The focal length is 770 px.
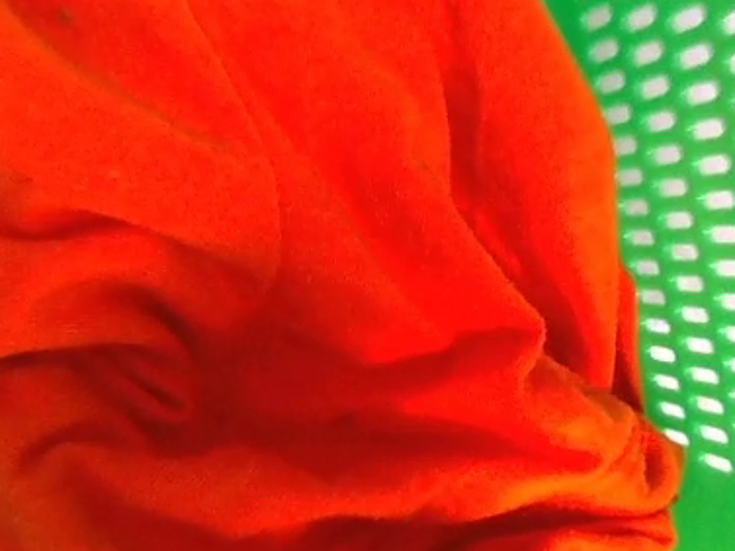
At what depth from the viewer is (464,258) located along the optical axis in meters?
0.140

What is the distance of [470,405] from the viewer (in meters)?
0.141

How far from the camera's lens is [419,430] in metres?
0.142

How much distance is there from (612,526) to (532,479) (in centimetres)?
2.9

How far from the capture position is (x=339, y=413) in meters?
0.144

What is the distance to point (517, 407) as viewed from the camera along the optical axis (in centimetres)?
13.9

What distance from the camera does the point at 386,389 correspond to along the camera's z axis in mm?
144

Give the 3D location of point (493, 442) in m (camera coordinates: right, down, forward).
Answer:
(0.023, 0.031, 0.140)

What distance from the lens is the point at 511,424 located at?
140 millimetres

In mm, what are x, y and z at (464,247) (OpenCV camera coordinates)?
(17, -5, 139)

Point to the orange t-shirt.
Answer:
(233, 256)

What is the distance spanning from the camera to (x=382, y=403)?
144mm
